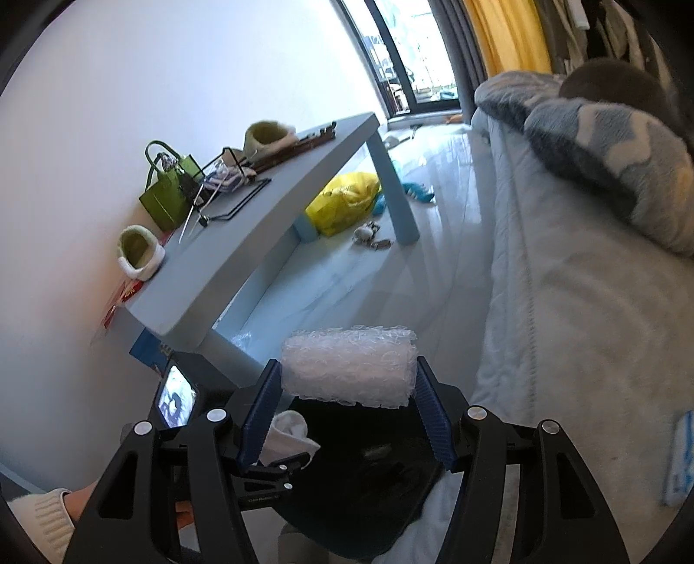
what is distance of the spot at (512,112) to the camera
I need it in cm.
28.9

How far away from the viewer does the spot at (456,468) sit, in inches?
2.4

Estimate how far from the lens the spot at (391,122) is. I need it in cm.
178.5

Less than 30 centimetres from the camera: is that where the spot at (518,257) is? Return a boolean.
true

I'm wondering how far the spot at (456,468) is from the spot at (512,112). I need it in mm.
470

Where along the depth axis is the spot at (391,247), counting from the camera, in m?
0.910

